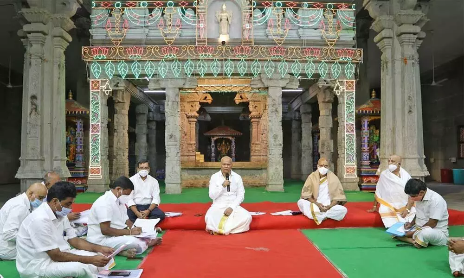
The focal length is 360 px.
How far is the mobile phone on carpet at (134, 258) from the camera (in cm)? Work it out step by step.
Edge pixels: (126, 258), (143, 258)
Actual span ≈ 21.6 cm
Span in pixels = 143 − 126 = 17 px
Distance = focal length × actual span ÷ span in pixels = 360 × 21.6 ÷ 17 = 457.4 cm
